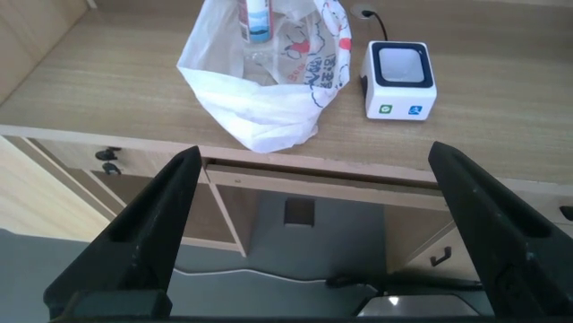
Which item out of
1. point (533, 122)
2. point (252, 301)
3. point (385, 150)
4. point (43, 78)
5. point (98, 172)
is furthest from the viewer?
point (252, 301)

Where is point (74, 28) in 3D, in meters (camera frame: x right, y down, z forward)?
(-0.430, -0.282, 0.593)

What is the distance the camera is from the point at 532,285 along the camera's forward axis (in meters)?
0.07

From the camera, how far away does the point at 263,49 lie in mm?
550

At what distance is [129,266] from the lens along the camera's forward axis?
74mm

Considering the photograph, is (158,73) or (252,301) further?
(252,301)

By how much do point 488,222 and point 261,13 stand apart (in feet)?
1.52

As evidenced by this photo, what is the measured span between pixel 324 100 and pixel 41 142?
48.9 cm

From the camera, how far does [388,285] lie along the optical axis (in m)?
1.01

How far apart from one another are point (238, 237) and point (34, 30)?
2.164ft

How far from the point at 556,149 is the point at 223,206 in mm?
625

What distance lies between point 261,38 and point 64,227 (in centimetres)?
90.2

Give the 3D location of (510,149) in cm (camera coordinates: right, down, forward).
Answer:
(33.8, -2.8, 44.5)

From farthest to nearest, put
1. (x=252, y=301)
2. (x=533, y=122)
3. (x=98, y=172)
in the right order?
1. (x=252, y=301)
2. (x=98, y=172)
3. (x=533, y=122)

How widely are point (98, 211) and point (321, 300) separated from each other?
2.379 ft

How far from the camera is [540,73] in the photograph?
1.786 feet

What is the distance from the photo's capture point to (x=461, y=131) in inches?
18.16

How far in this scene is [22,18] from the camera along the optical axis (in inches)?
19.62

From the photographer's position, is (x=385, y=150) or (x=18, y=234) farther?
(x=18, y=234)

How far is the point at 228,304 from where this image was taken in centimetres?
98.3

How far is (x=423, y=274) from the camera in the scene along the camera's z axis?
3.052 ft

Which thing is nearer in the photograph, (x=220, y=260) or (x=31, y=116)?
(x=31, y=116)

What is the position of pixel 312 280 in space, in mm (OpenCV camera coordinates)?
(87, 388, 1021)
